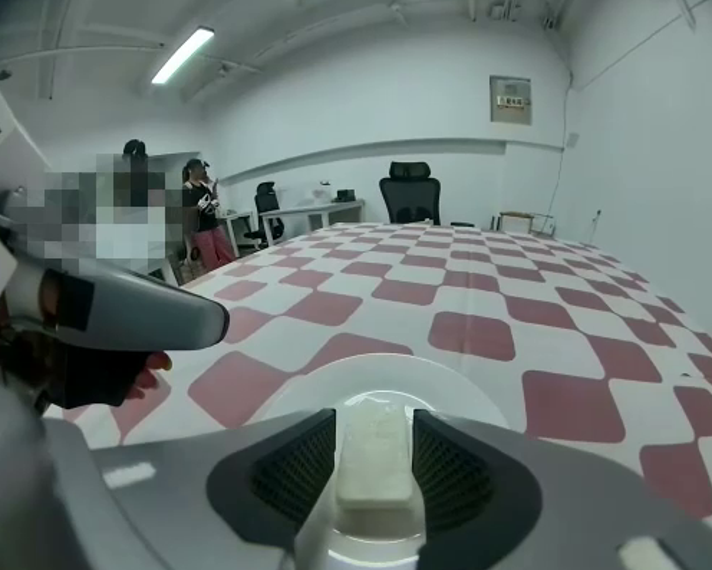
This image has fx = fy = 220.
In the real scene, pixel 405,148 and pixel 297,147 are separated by 5.0 feet, point to point.
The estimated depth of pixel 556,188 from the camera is 5.8 feet.
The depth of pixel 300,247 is 1.9 feet.
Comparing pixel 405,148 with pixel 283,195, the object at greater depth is pixel 283,195.
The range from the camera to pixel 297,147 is 9.4 feet.
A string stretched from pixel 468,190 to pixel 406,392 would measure 9.2 feet.
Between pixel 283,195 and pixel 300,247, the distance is 9.0 feet.
